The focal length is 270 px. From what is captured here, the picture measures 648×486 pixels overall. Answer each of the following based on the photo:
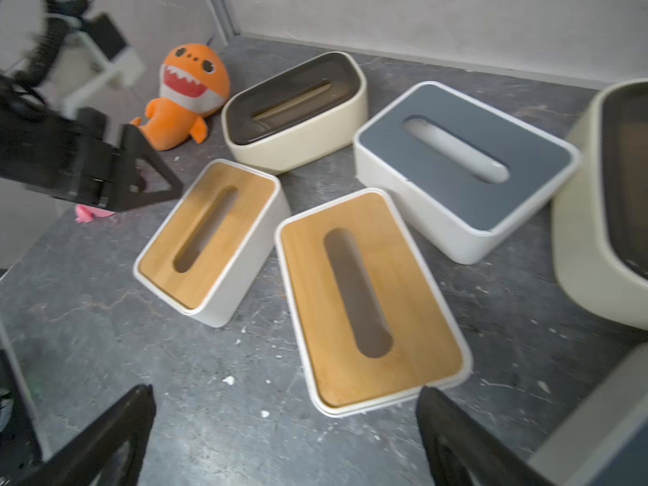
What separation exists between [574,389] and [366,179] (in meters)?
0.26

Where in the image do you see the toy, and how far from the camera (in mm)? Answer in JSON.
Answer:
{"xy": [171, 122], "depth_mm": 447}

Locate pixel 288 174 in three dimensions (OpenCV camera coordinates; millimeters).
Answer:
(-57, -96, 406)

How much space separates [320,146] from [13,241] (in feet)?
2.08

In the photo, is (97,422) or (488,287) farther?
(488,287)

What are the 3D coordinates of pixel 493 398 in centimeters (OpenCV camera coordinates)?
(14.2, 12.3, 25.2)

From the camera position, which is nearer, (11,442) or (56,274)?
(11,442)

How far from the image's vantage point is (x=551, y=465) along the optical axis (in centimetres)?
22.9

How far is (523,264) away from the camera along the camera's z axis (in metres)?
0.30

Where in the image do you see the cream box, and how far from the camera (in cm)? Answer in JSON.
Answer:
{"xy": [294, 152], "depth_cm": 36.9}

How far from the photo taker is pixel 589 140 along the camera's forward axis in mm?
269

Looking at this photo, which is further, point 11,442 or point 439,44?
point 439,44

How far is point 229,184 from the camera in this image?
13.38 inches

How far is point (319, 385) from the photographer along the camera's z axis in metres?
0.22

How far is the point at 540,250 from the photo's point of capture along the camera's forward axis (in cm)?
30.2

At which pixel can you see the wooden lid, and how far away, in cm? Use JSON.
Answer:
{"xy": [230, 239], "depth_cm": 30.3}

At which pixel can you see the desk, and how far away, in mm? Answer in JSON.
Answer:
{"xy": [209, 421], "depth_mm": 272}

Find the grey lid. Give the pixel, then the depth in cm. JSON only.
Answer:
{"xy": [462, 189], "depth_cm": 27.8}

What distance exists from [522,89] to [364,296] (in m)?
0.35

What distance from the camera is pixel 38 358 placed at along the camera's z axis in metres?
0.34

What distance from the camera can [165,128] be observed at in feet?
1.47

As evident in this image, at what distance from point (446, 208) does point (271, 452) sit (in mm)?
270
